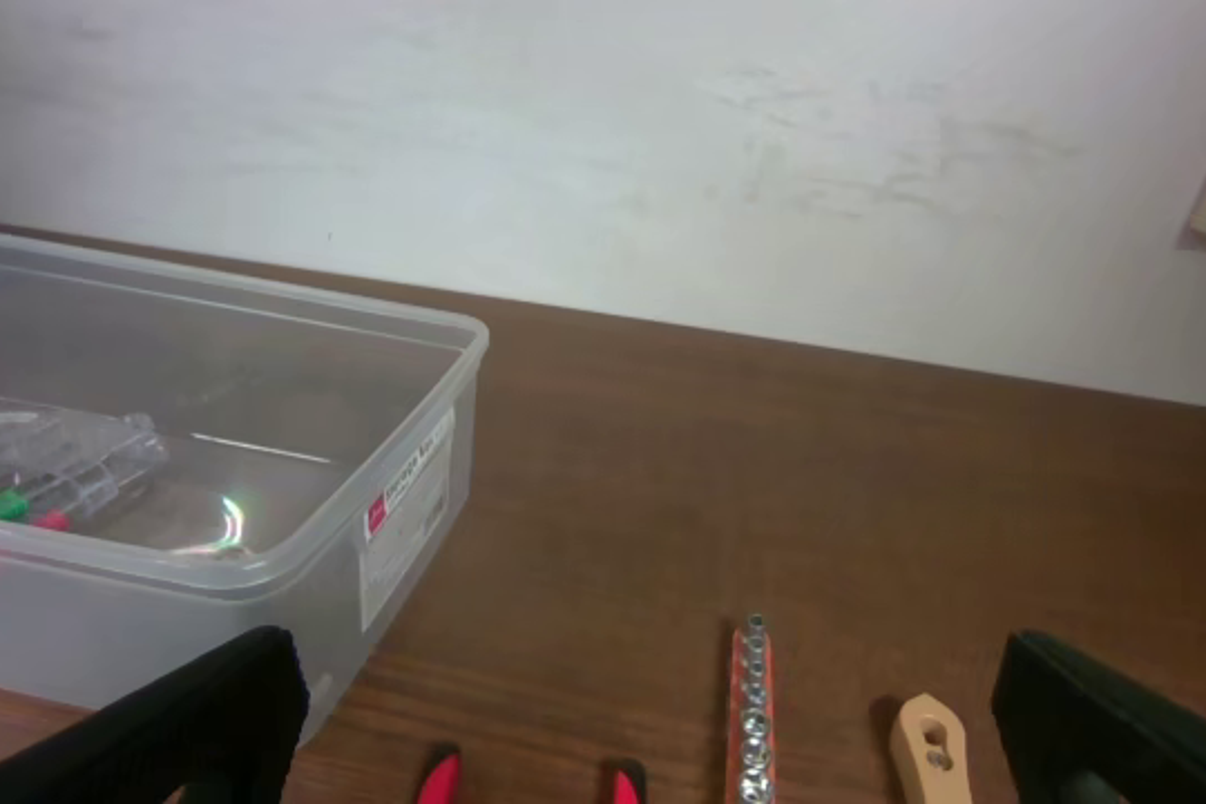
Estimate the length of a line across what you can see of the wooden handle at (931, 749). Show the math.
Actual span ≈ 2.7 cm
Edge pixels: (892, 753), (965, 747)
Span in the image = √((965 - 892)² + (753 - 747)²) = 73 px
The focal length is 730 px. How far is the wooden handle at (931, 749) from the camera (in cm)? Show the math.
Distance from the camera = focal length · actual span / span in the image = 730 · 2.7 / 73 = 27.0 cm
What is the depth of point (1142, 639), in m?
0.36
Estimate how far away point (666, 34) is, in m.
0.53
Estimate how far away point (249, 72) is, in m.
0.58
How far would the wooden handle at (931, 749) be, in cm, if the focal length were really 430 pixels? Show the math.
Distance from the camera = focal length · actual span / span in the image = 430 · 2.7 / 73 = 15.9 cm
